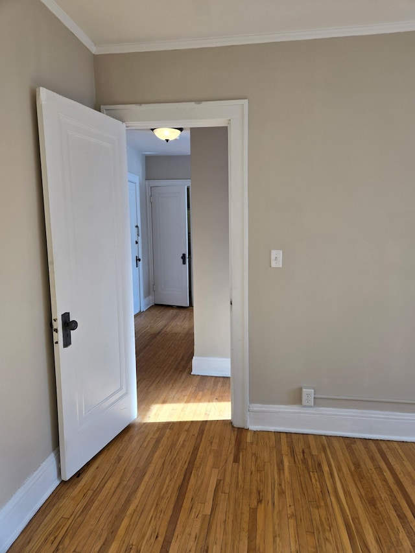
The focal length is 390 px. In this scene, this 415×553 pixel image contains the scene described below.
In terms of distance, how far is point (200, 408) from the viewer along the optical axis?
3.08 metres

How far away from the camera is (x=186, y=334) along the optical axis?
5145mm

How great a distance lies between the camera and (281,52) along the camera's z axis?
2.44m

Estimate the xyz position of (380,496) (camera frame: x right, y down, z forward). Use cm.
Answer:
(92, 116, 207)

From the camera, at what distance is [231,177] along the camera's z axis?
101 inches

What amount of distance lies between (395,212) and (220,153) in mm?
1683

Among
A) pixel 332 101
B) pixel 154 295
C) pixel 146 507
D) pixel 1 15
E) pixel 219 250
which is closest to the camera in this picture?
pixel 1 15

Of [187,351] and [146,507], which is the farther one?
[187,351]

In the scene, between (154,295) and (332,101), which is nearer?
(332,101)

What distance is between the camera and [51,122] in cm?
198

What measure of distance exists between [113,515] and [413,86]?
2917 millimetres

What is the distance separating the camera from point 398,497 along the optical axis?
205 cm

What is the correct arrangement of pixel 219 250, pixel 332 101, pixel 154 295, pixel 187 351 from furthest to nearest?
pixel 154 295
pixel 187 351
pixel 219 250
pixel 332 101

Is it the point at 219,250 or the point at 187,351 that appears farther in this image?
the point at 187,351

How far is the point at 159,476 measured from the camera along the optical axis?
7.42 feet

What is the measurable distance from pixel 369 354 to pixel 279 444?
842 millimetres

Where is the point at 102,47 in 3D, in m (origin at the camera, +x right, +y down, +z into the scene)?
(-0.69, -1.49, 2.55)

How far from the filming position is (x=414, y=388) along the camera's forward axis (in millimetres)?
2566

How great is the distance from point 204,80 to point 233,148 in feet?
1.52

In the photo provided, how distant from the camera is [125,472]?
7.56 feet

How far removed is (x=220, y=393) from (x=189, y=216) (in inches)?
156

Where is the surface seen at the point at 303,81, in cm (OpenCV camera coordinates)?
(60, -121, 243)

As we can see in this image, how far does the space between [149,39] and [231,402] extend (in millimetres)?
2463
